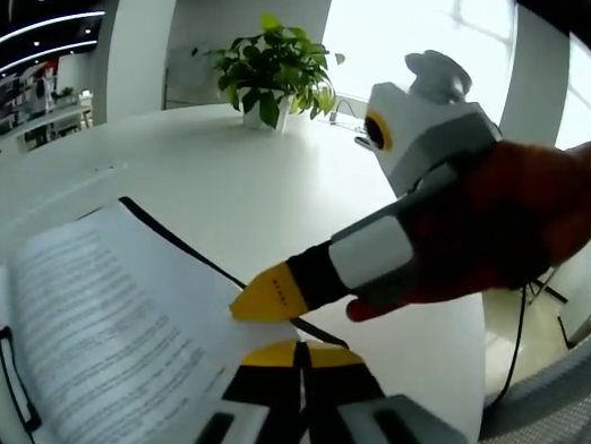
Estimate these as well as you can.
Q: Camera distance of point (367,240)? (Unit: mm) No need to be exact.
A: around 86 mm
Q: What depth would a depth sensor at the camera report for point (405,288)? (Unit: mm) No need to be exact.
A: around 95 mm
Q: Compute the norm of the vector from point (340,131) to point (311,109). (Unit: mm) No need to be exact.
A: around 223 mm
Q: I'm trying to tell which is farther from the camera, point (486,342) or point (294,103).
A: point (294,103)
